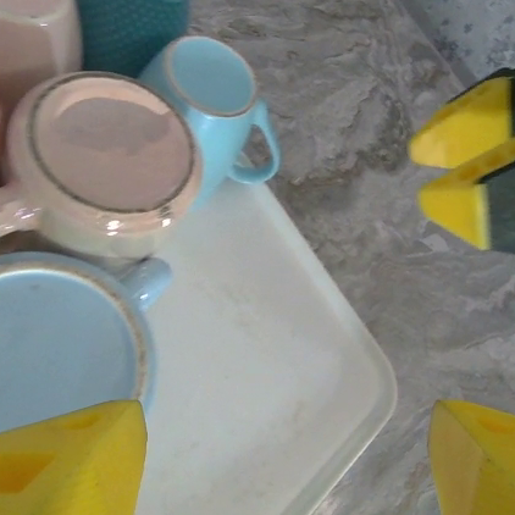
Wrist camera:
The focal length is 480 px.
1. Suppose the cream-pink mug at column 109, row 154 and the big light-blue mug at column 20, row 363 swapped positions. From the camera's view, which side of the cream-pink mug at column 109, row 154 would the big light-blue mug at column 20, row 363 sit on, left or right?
right
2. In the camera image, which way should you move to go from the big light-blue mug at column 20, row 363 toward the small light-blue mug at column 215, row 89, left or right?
right
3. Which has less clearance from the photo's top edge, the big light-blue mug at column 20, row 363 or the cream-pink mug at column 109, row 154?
the cream-pink mug
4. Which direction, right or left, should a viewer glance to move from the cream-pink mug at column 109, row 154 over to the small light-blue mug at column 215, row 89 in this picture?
right
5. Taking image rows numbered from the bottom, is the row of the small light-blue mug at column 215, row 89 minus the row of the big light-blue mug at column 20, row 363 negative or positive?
positive
